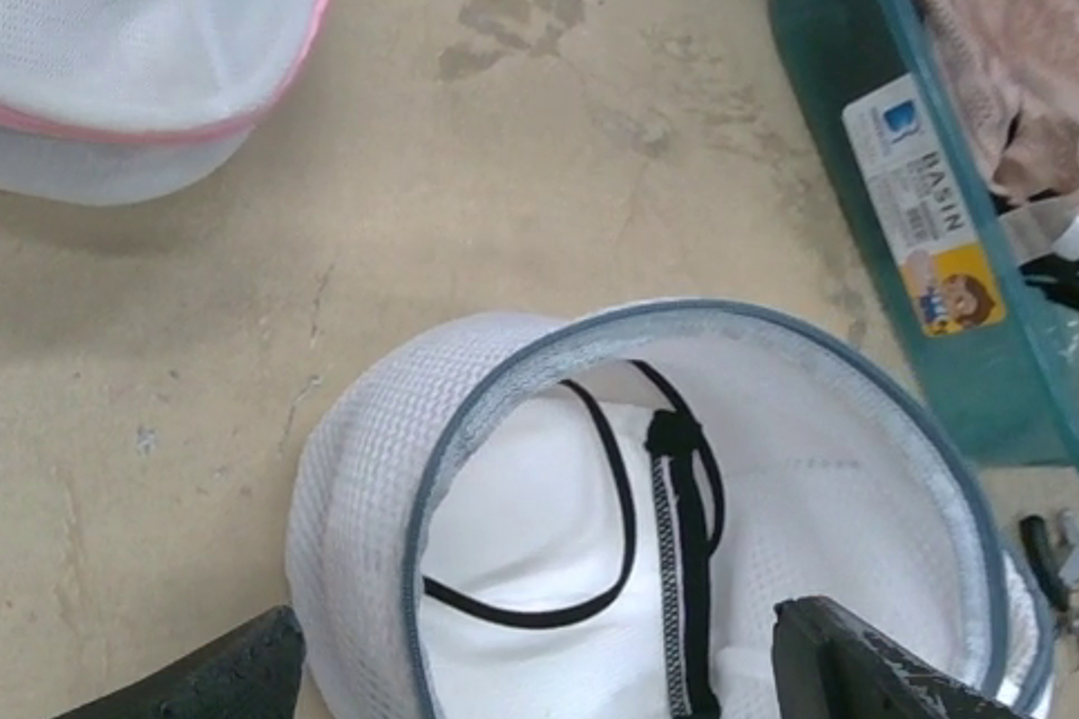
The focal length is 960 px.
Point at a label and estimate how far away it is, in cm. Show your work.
Location: (928, 228)
Edge pixels: (873, 92), (967, 329)
Size in pixels = √((967 − 873)² + (329 − 92)²) = 255 px
True size ≈ 12.4 cm
Distance = focal length × true size / size in pixels = 960 × 12.4 / 255 = 46.7 cm
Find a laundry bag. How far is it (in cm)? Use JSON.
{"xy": [59, 50], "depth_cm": 19.3}
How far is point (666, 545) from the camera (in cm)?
32.9
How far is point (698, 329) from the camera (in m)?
0.220
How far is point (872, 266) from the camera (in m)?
0.510
